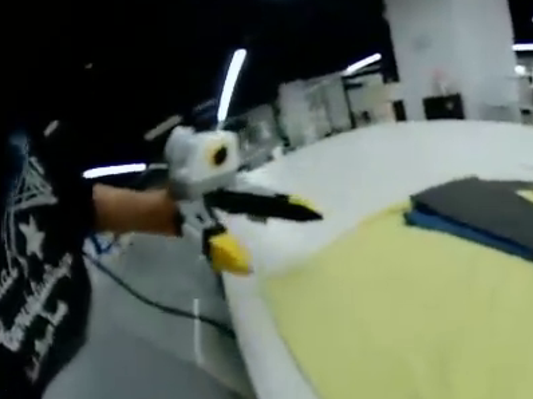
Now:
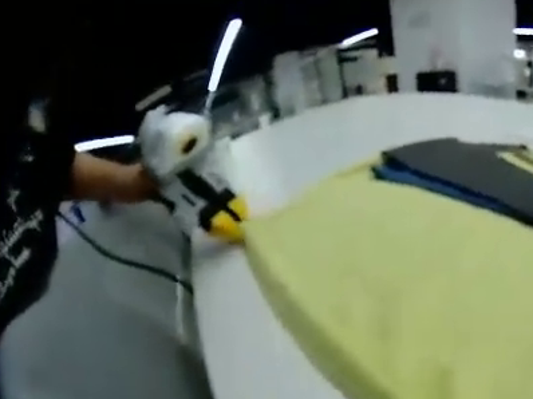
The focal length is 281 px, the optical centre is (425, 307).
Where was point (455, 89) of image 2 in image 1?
[463, 113]
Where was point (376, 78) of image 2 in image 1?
[383, 103]
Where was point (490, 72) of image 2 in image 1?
[494, 93]
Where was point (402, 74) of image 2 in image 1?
[408, 100]
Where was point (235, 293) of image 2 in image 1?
[283, 347]
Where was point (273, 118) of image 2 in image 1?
[285, 149]
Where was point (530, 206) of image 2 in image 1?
out of view
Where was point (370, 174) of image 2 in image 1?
[400, 220]
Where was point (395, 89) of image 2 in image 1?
[403, 116]
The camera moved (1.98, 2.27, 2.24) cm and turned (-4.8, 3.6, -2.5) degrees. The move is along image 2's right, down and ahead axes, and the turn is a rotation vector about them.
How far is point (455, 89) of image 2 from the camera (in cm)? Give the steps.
Same point in image 1: (463, 113)
Lens distortion: too large to triangulate
Depth ≈ 212.7 cm
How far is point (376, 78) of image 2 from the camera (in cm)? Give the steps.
Same point in image 1: (383, 103)
Lens distortion: too large to triangulate
Depth ≈ 424.9 cm
